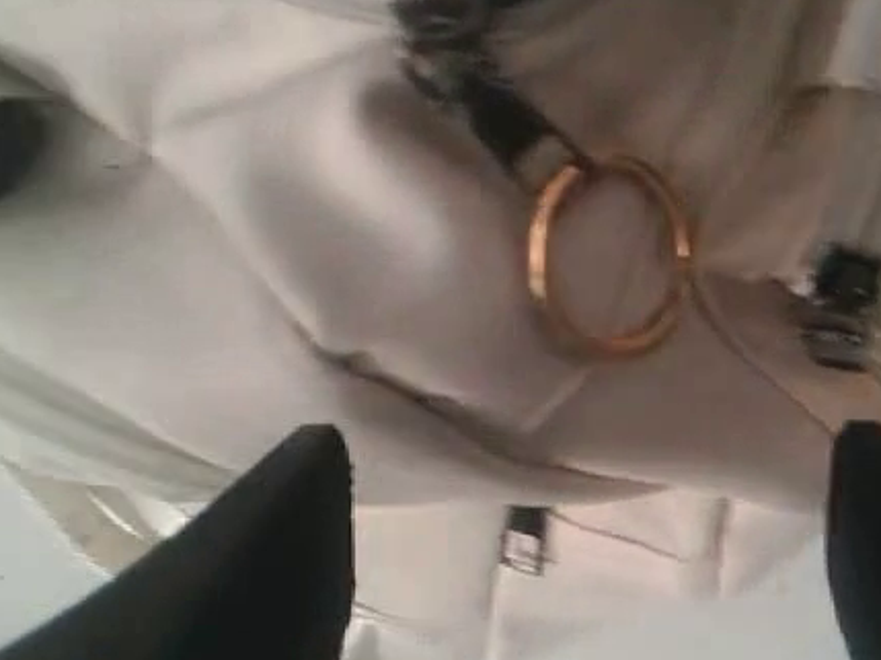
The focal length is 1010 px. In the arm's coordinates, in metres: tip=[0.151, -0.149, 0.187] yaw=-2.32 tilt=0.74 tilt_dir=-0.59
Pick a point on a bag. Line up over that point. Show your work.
Bag: pixel (582, 142)
Spot straight below the gripper: (659, 555)
Offset right in the image: about -0.001 m
Offset up in the image: about 0.048 m
Image right, in the arm's axes = (cos(yaw), sin(yaw)) = (cos(-2.32), sin(-2.32)) = (-0.681, -0.732)
Image up, in the arm's axes = (-sin(yaw), cos(yaw)) = (0.732, -0.681)
Move = offset right * image right + offset up * image up = -0.001 * (-0.681, -0.732) + 0.048 * (0.732, -0.681) = (0.036, -0.032) m
New position = tip + move = (0.151, -0.149) + (0.036, -0.032) = (0.187, -0.181) m
Length of the move = sqrt(0.036^2 + (-0.032)^2) = 0.048 m
Lined up already (within 0.02 m)? 0.048 >= 0.02, so no
